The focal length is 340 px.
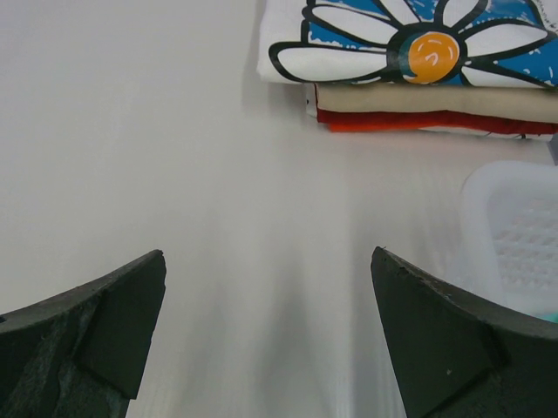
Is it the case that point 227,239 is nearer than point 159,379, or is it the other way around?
point 159,379

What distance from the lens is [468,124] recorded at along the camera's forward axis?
0.308 metres

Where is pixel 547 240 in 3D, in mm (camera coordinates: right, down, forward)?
(162, 17, 204)

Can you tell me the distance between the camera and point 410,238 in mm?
270

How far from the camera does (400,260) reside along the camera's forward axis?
0.127m

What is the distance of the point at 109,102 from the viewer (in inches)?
12.06

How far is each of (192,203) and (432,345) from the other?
0.207 m

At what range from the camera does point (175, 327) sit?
8.61 inches

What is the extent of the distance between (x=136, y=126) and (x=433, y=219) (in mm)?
265

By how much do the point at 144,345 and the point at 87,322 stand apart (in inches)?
1.67

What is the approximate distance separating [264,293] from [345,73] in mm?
174

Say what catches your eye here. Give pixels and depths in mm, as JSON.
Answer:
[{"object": "tan shirt", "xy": [427, 102], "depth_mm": 285}, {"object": "daisy shirt", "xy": [410, 43], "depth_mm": 256}]

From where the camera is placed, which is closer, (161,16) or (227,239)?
(227,239)

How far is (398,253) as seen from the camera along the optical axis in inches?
10.33

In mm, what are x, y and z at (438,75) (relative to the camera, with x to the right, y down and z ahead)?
(122, -105, 259)

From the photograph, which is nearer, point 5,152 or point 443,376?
point 443,376

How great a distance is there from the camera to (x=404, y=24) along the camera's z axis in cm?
26.4

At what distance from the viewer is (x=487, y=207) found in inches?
6.66
